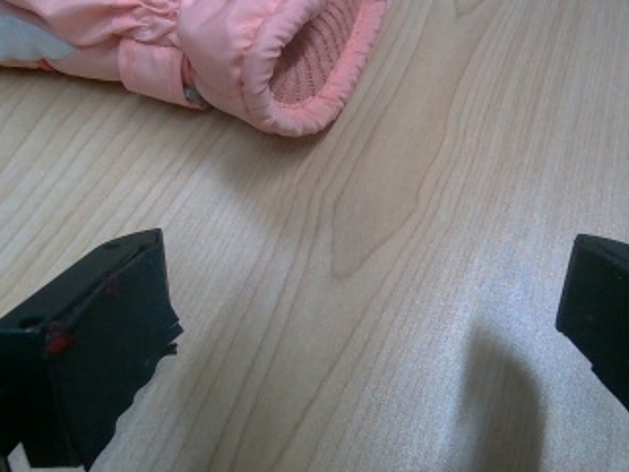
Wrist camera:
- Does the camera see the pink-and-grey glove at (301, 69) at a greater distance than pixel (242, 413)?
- Yes
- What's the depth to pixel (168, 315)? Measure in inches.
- Approximately 4 in
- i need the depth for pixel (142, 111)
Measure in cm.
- Approximately 15 cm
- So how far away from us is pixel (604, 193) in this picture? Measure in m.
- Approximately 0.13 m
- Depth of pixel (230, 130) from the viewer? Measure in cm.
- Approximately 14 cm
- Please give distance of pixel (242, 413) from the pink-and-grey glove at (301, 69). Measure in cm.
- Approximately 10 cm
